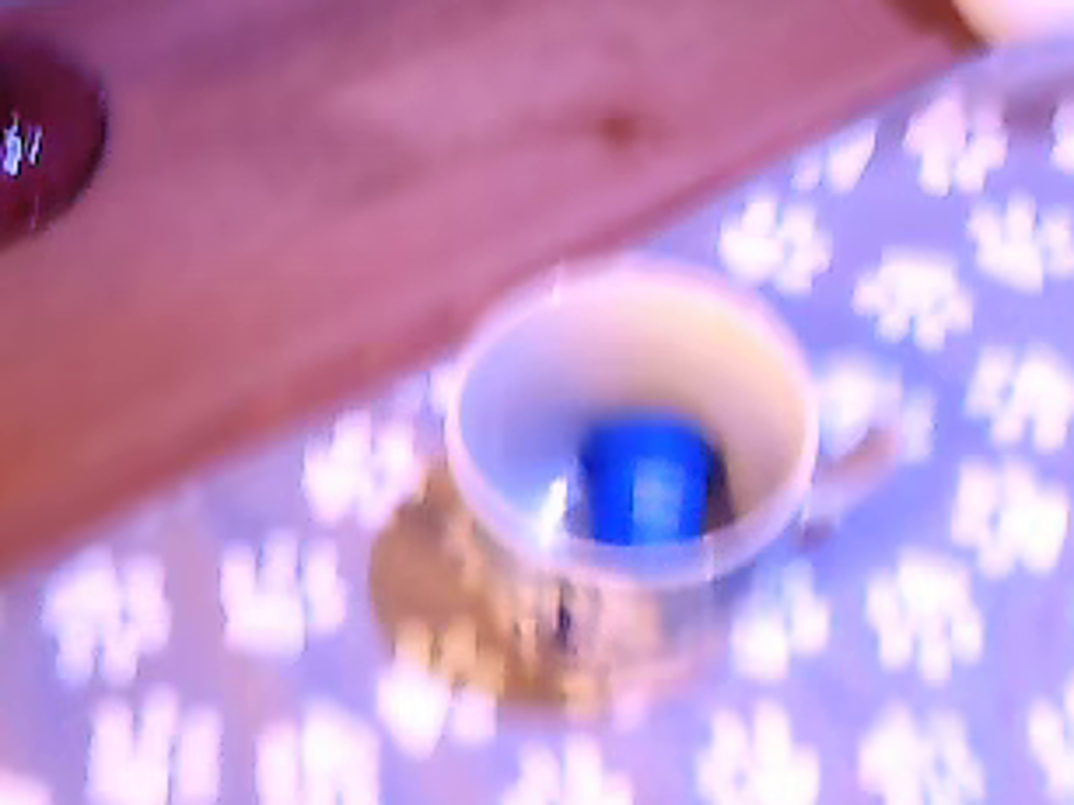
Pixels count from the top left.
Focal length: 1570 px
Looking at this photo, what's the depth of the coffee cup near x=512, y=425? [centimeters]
35.9 cm.
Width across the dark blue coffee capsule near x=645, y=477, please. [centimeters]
3.2 cm.
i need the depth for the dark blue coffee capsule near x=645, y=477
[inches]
14.2 in.
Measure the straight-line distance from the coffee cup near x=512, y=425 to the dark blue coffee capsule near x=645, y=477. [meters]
0.033 m.
